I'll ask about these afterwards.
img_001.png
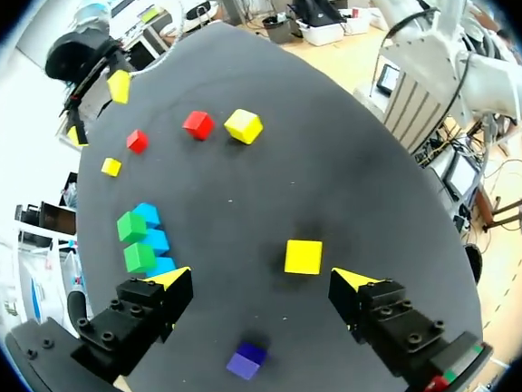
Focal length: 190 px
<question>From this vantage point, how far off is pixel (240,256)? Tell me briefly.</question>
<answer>Looks like 20.8 centimetres.</answer>
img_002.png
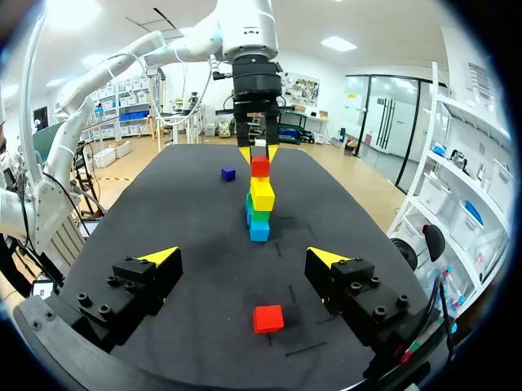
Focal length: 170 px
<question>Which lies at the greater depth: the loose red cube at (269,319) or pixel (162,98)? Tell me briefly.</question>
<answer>Pixel (162,98) is more distant.</answer>
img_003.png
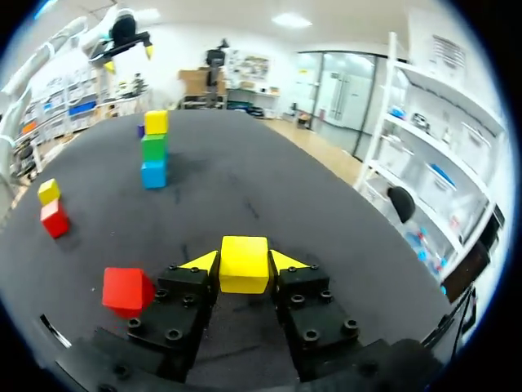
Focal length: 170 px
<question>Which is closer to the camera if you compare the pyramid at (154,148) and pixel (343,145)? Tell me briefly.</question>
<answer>The pyramid at (154,148) is closer.</answer>
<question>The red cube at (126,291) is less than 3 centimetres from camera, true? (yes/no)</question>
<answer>no</answer>
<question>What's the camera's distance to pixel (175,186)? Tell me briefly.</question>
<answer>It's about 21.5 centimetres away.</answer>
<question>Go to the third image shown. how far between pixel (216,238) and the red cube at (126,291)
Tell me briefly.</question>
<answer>Best guess: 9.9 centimetres.</answer>
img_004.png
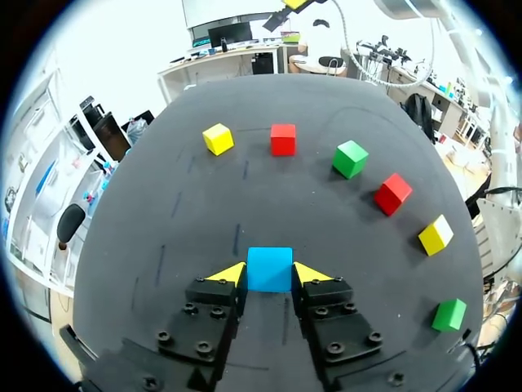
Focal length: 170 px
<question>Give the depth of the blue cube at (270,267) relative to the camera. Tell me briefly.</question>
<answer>10.6 centimetres from the camera.</answer>
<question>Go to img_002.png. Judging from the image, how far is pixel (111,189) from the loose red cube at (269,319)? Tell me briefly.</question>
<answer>The distance is about 227.1 centimetres.</answer>
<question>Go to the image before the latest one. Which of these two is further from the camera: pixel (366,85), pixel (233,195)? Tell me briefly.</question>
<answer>Pixel (366,85) is further away.</answer>
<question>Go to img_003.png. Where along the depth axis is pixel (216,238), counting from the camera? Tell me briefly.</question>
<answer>Close to 15.9 centimetres.</answer>
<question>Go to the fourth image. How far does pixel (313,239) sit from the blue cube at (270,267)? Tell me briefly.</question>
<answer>Approximately 6.4 centimetres.</answer>
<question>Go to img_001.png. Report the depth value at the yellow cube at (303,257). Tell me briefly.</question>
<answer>That's 16.3 centimetres.</answer>
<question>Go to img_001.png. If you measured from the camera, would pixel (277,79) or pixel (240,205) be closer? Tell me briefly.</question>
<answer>Pixel (240,205), I think.</answer>
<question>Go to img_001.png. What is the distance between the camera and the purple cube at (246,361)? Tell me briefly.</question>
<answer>I'd say 14.2 centimetres.</answer>
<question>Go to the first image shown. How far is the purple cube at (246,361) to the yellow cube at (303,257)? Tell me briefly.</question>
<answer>About 12.9 centimetres.</answer>
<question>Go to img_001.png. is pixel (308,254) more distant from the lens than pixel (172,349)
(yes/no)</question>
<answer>no</answer>
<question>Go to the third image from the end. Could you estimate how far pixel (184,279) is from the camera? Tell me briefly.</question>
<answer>It's roughly 21.4 centimetres from the lens.</answer>
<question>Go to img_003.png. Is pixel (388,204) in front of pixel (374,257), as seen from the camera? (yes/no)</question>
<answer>no</answer>
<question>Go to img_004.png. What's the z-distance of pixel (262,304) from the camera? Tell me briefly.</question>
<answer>Close to 12.5 centimetres.</answer>
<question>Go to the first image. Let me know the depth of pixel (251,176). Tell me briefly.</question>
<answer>It's about 23.3 centimetres away.</answer>
